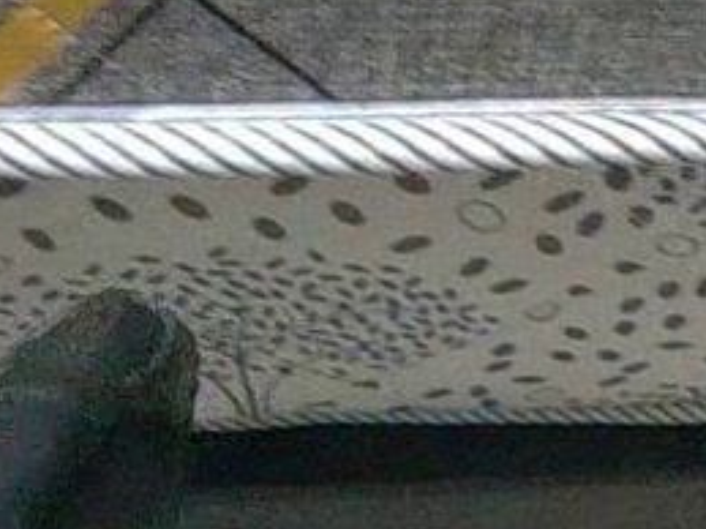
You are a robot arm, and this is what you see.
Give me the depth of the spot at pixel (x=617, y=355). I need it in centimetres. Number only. 26
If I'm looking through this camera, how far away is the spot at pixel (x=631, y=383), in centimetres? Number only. 28
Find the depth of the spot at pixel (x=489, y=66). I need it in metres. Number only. 0.18
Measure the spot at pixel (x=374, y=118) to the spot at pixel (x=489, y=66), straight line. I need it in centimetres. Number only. 2
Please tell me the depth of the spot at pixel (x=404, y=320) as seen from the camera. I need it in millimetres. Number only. 240
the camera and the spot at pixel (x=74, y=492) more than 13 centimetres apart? no
